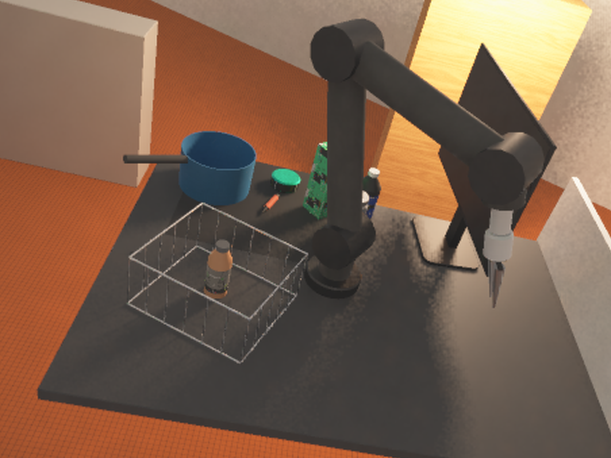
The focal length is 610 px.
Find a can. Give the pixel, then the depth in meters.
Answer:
[285,180], 1.783 meters

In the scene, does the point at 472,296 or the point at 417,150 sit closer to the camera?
the point at 472,296

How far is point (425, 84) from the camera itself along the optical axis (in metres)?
1.161

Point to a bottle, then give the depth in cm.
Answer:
[218, 270], 133.9 cm

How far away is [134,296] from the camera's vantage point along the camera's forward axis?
4.387ft

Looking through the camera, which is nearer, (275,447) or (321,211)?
(321,211)

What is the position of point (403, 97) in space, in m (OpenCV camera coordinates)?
(0.187, -0.250, 1.163)

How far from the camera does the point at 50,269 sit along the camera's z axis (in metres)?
2.516

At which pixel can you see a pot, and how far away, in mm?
(212,156), 1798 mm

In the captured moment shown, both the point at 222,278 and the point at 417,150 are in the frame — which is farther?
the point at 417,150

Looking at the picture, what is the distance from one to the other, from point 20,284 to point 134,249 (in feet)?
3.903

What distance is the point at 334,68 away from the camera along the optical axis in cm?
121.2

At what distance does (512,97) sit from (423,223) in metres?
0.484

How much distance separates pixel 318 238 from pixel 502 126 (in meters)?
0.538

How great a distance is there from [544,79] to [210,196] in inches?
67.52

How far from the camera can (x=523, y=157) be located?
1.069m

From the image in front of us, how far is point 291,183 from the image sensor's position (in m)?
1.777

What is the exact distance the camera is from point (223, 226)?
1607mm

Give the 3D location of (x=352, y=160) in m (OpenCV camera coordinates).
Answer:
(0.101, -0.148, 1.312)

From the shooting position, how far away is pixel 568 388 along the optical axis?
1.387 metres
